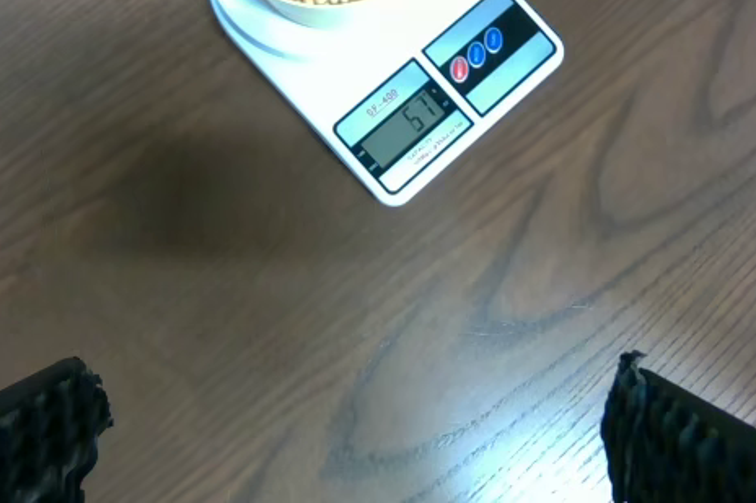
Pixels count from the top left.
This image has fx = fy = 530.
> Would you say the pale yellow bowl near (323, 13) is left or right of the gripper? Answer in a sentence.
The lateral correction needed for the pale yellow bowl near (323, 13) is to the left.
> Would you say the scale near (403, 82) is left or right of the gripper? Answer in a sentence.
The lateral correction needed for the scale near (403, 82) is to the right.
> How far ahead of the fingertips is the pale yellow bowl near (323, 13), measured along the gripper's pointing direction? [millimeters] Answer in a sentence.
Along the gripper's pointing direction, the pale yellow bowl near (323, 13) lies ahead of the fingertips by 233 millimeters.
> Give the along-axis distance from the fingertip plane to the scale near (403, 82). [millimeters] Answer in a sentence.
Along the tool axis, the scale near (403, 82) sits beyond the tool tip by 252 millimeters.
